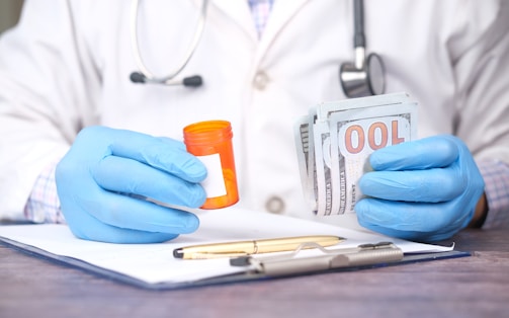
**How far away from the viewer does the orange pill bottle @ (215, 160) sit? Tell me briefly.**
Roughly 32.3 in.

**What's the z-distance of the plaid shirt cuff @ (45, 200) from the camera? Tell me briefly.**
Approximately 38.9 in.

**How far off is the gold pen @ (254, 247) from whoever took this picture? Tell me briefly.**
Depth: 30.6 in.

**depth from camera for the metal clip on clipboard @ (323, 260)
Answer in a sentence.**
It's 28.6 in away.

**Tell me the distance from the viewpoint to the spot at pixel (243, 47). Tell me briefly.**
Roughly 40.8 in.

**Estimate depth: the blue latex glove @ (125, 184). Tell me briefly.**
Estimated at 33.1 in.

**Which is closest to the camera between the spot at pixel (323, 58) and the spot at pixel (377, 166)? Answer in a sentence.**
I'd say the spot at pixel (377, 166).

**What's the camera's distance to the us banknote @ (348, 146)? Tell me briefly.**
About 32.6 in from the camera.

